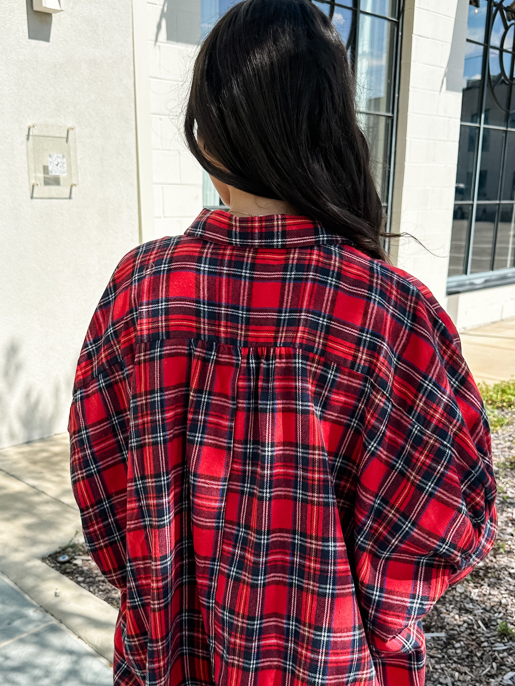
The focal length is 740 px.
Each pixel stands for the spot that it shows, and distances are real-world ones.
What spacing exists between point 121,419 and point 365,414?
46 centimetres

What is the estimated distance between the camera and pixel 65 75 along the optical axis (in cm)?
473

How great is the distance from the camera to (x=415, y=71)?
25.8 feet

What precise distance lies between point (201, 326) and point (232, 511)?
29 cm

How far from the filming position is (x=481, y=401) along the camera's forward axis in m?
1.19

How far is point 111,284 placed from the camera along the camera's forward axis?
1.28 m

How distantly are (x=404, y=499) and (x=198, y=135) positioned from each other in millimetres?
647

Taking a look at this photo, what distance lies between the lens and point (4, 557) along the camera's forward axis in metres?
3.30

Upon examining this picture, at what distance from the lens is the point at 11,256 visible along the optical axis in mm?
4573

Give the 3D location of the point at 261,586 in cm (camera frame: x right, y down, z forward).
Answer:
(1, 37, 110)

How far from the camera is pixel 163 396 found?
1166 mm

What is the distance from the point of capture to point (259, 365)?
1.09 metres

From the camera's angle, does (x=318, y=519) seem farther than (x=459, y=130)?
No

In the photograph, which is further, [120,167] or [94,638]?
[120,167]

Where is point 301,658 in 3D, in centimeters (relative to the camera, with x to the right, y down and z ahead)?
(7, 48, 109)

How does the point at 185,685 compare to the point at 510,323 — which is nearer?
the point at 185,685

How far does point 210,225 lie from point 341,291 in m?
0.24

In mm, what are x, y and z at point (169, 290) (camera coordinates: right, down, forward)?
(-137, -80, 1146)

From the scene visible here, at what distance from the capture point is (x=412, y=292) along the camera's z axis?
1093mm

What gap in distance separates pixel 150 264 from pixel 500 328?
8.99 meters

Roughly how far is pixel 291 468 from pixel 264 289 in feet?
0.86

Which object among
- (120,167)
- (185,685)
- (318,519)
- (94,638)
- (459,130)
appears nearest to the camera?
(318,519)

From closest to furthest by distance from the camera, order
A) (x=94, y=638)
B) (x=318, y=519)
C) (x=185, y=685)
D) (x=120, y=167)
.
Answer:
(x=318, y=519) → (x=185, y=685) → (x=94, y=638) → (x=120, y=167)
